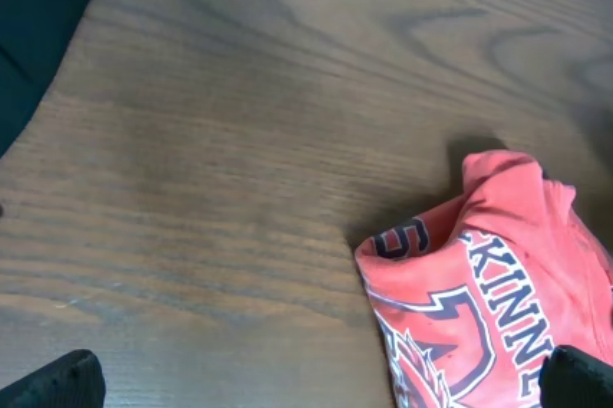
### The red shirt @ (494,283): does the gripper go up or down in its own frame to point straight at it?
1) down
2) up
1)

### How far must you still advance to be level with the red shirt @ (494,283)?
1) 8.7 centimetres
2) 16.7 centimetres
2)

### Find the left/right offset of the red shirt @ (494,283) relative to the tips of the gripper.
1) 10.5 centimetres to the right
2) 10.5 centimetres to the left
1)

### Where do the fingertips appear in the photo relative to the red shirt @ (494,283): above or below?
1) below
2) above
1)

